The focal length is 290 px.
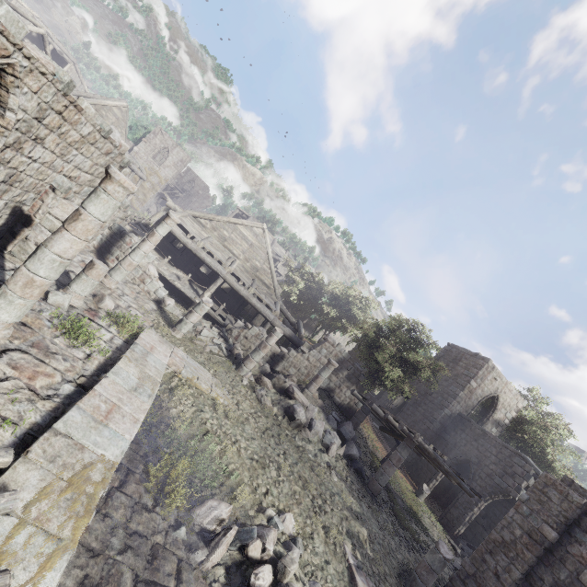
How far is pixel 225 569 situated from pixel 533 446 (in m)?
28.5

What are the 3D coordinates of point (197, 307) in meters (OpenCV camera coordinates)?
(-4.31, 0.64, 13.21)

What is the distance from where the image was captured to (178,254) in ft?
63.1

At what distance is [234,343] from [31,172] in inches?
429

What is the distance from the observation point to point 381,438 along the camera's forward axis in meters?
22.0

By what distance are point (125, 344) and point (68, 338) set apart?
6.77 feet

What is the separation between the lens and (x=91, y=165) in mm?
9431

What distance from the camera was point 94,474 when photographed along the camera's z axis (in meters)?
4.61

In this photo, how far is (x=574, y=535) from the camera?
31.7 feet

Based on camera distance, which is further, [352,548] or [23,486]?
[352,548]

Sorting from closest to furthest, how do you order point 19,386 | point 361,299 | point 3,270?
1. point 19,386
2. point 3,270
3. point 361,299

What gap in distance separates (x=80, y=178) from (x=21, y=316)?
18.6ft

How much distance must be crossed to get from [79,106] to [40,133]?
116cm

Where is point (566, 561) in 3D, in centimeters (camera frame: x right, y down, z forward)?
(872, 858, 941)

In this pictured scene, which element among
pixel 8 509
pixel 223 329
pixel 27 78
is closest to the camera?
pixel 8 509

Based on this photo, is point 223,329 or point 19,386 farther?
point 223,329

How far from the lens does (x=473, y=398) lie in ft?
74.5

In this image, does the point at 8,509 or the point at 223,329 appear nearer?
the point at 8,509

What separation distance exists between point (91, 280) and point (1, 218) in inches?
100

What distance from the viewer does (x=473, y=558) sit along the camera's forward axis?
35.6 ft

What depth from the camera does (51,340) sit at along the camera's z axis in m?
6.80

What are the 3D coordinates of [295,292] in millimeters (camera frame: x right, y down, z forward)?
(250, -144, 31500)

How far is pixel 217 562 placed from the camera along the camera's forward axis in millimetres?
5707
